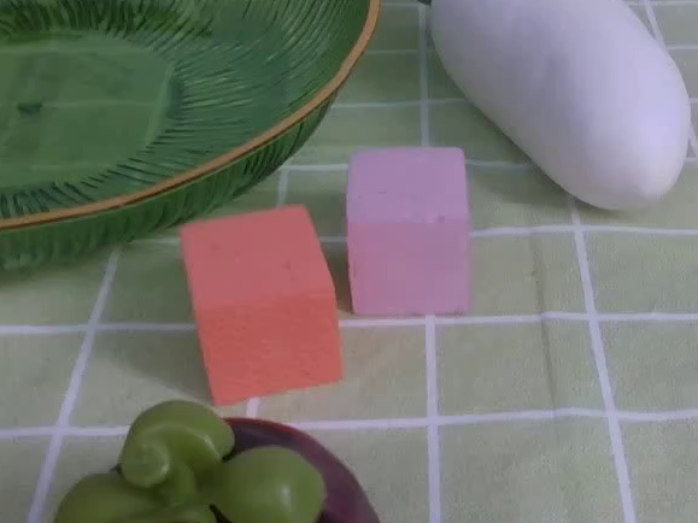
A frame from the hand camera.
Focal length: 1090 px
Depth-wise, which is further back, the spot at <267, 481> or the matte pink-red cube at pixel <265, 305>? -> The matte pink-red cube at pixel <265, 305>.
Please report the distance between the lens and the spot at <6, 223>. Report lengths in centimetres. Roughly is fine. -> 30 centimetres.
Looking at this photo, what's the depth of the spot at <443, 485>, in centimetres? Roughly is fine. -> 27 centimetres.
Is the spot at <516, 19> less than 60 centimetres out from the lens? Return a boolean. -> True
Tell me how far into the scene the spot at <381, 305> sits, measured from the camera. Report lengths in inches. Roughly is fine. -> 12 inches.
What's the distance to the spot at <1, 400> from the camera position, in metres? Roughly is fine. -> 0.30 metres.
